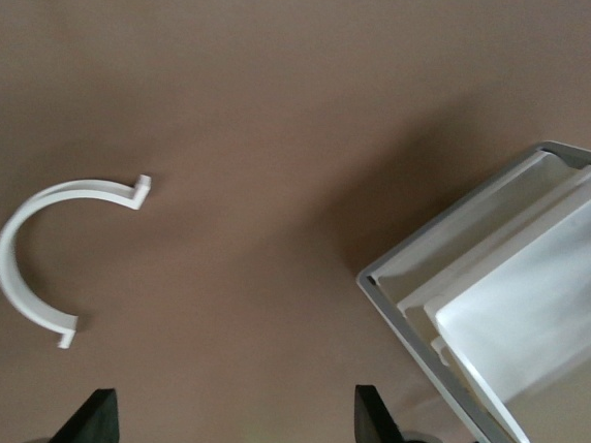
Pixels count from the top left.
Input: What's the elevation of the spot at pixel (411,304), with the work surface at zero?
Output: approx. 0.085 m
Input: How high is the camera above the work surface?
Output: approx. 0.368 m
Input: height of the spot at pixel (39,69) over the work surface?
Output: approx. 0.000 m
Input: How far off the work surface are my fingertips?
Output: approx. 0.256 m
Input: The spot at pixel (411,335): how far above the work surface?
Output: approx. 0.114 m
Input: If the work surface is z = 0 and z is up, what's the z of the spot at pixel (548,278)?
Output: approx. 0.157 m
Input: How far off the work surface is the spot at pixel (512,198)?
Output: approx. 0.030 m
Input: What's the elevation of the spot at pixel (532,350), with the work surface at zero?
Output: approx. 0.188 m
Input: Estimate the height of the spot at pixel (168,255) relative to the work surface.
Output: approx. 0.000 m
